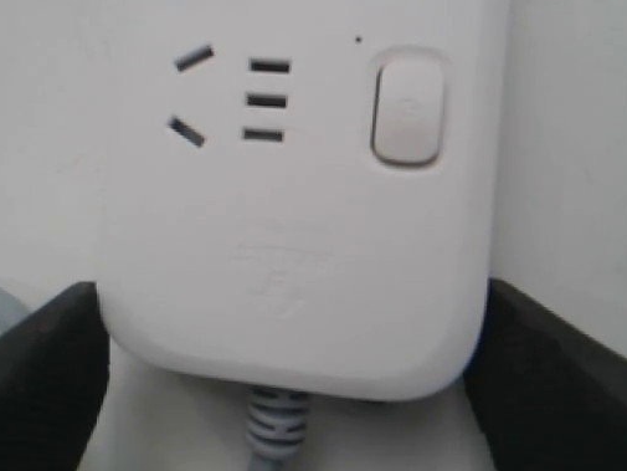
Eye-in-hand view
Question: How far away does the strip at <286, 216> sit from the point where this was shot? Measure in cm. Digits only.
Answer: 10.2

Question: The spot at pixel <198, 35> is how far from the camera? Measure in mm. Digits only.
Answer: 104

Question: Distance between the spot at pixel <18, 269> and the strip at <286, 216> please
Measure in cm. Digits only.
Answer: 7.8

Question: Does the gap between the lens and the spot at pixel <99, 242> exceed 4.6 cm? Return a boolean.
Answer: true

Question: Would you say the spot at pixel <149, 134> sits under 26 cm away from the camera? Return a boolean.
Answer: true

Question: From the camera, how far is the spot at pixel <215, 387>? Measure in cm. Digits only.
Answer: 13.7

